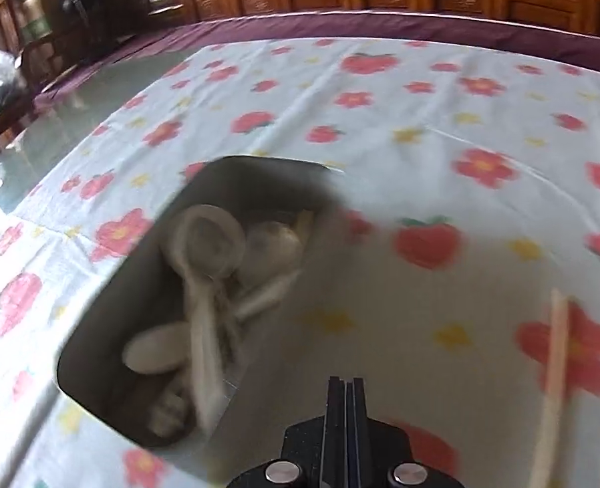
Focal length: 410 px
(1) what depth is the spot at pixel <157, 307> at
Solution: The depth is 28.7 centimeters.
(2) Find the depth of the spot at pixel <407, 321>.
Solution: That's 24.3 centimeters.
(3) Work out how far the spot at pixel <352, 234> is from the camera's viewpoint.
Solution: About 29.7 centimeters.
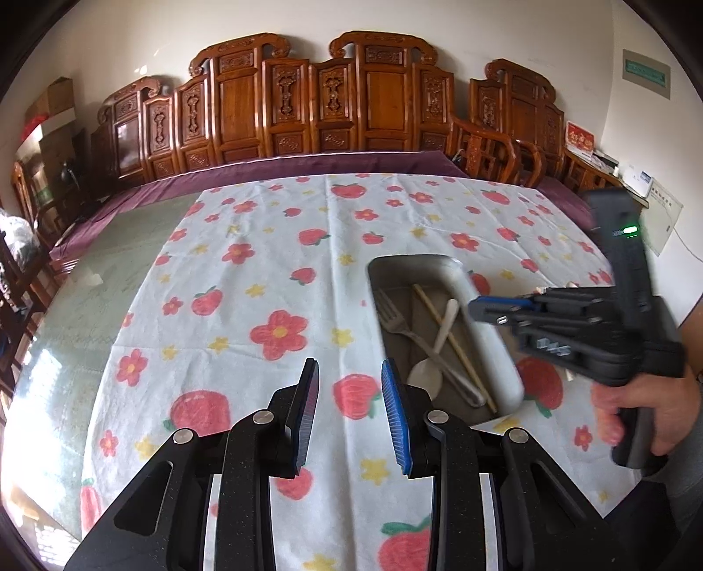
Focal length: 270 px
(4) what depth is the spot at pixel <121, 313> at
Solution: The depth is 31.6 centimeters.
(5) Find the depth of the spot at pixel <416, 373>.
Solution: That's 25.0 centimeters.
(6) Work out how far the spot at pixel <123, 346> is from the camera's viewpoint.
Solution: About 27.6 centimeters.
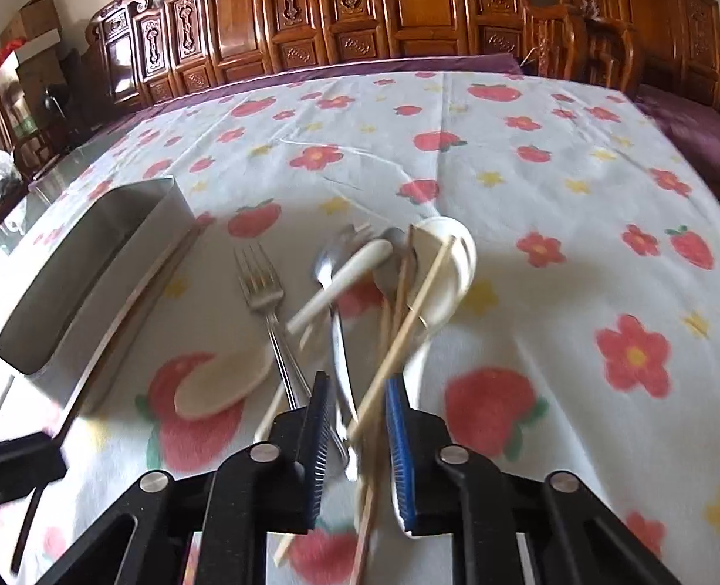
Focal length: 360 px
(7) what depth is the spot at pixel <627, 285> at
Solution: The depth is 19.4 centimeters.
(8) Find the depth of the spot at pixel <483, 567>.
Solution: That's 4.5 centimeters.
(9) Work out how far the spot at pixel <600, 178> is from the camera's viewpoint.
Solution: About 27.2 centimeters.
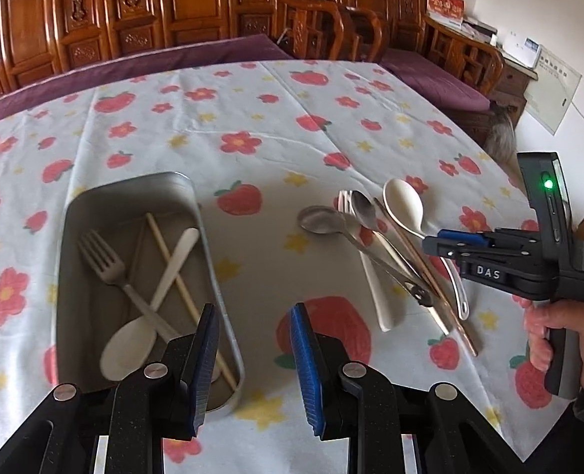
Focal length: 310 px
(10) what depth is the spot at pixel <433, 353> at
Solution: The depth is 24.0 centimeters.
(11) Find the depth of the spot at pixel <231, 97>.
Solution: That's 47.1 centimeters.
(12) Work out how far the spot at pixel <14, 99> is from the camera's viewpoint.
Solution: About 68.3 centimeters.
